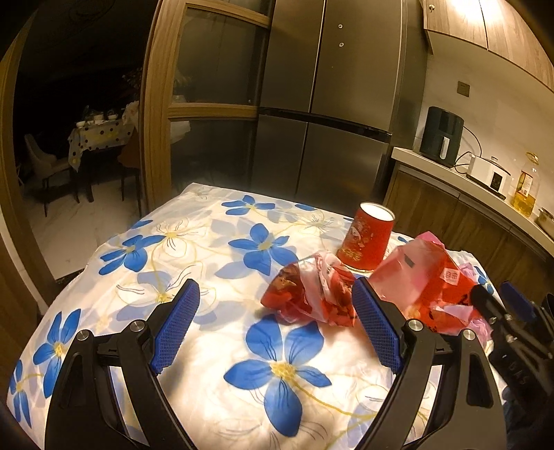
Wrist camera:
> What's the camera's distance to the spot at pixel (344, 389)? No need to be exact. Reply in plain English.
Along the camera's viewing axis, the spot at pixel (344, 389) is 0.14 meters out.
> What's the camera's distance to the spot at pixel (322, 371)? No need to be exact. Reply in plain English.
Along the camera's viewing axis, the spot at pixel (322, 371) is 0.15 meters out.
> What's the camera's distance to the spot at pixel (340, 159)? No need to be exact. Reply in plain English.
Along the camera's viewing axis, the spot at pixel (340, 159) is 0.81 meters out.
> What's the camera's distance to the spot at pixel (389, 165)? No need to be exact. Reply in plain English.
Along the camera's viewing axis, the spot at pixel (389, 165) is 0.78 meters out.
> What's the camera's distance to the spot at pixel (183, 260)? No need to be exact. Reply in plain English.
Along the camera's viewing axis, the spot at pixel (183, 260) is 0.24 meters out.
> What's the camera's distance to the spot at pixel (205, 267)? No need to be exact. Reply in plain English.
Along the camera's viewing axis, the spot at pixel (205, 267) is 0.24 meters out.
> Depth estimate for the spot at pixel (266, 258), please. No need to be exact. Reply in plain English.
Seen from the camera, the spot at pixel (266, 258) lies at a depth of 0.28 meters.
